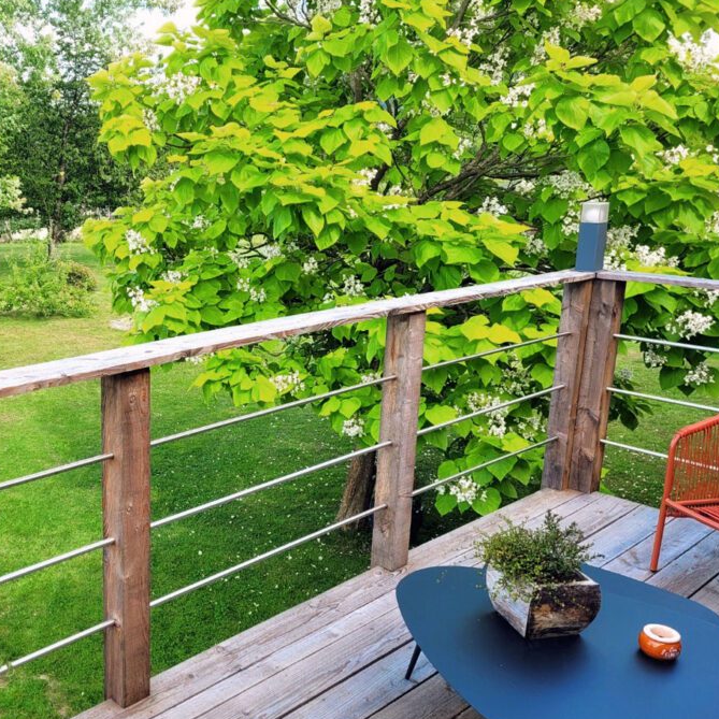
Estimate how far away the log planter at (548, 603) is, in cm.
206.6
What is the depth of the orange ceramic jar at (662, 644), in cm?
202.7
